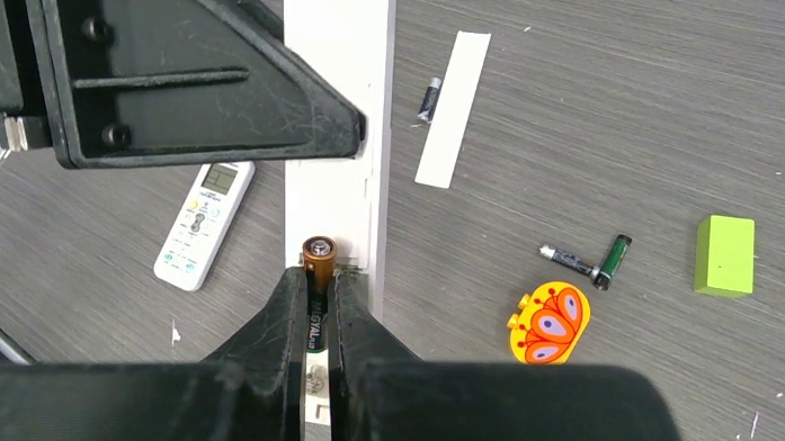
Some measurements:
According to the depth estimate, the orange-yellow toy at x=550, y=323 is thirty-three centimetres from the camera.
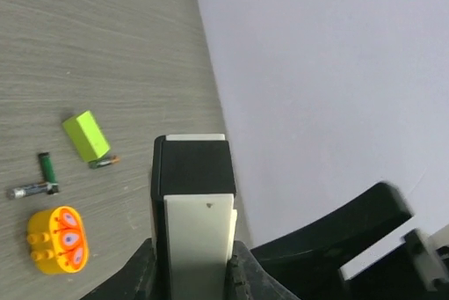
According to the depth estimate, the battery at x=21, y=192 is thirty-five centimetres from the camera.
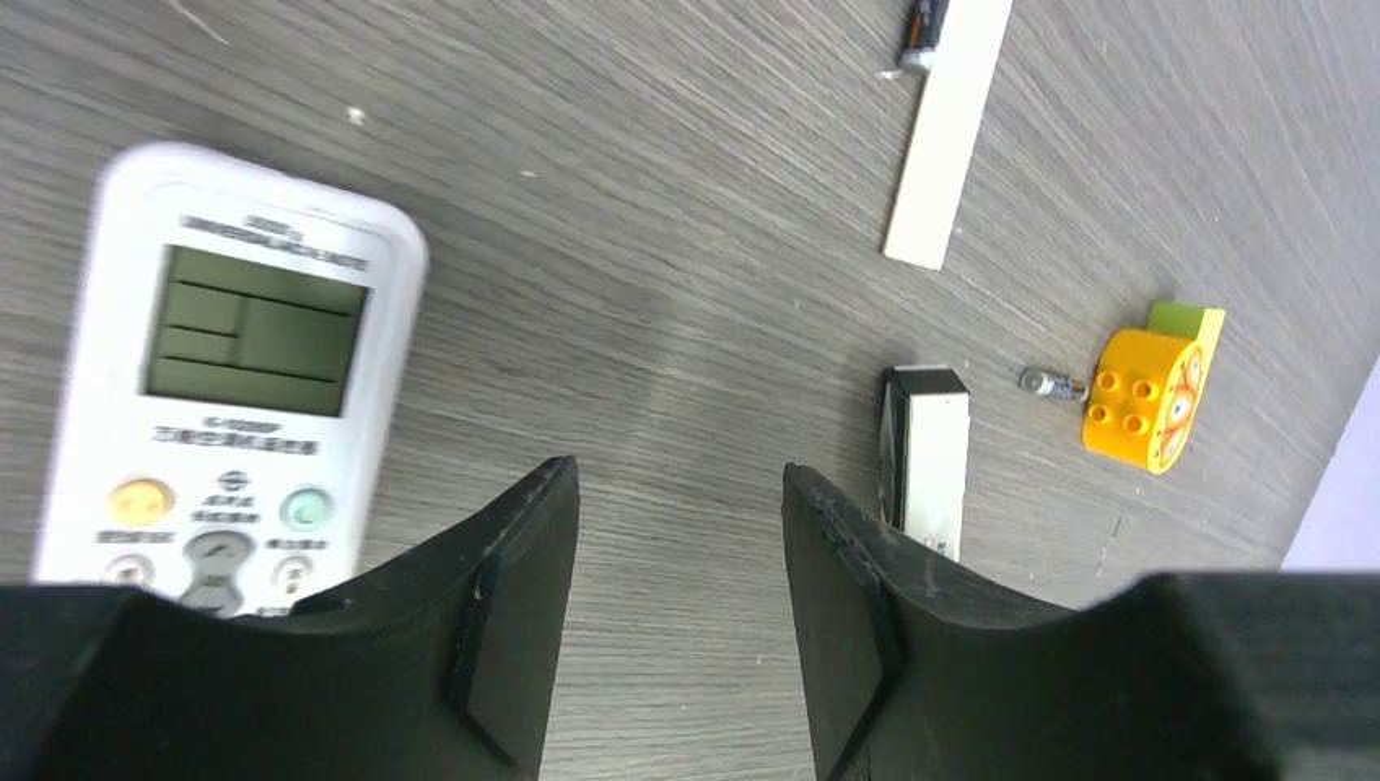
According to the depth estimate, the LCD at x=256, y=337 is twelve centimetres from the camera.
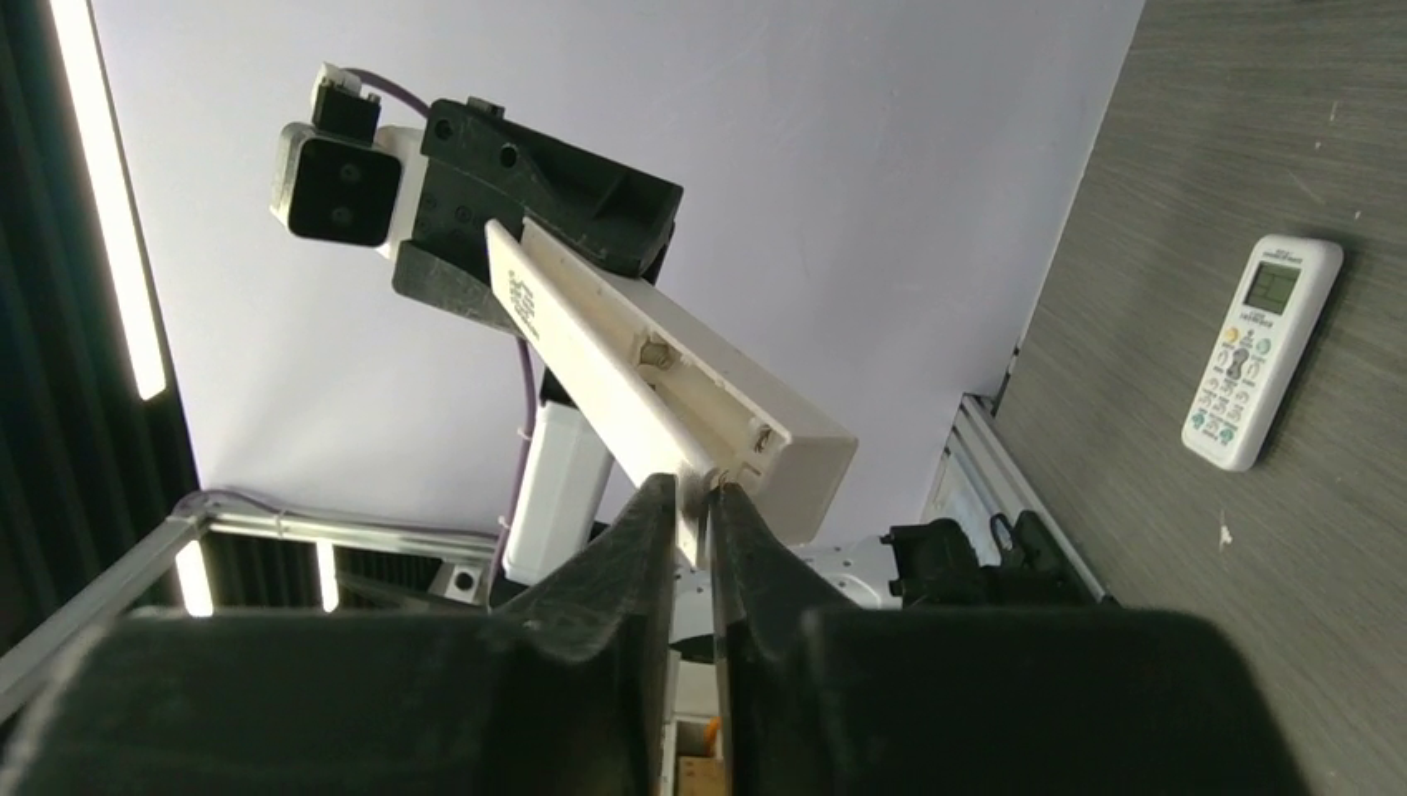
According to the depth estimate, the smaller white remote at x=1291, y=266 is thirty-eight centimetres from the camera.
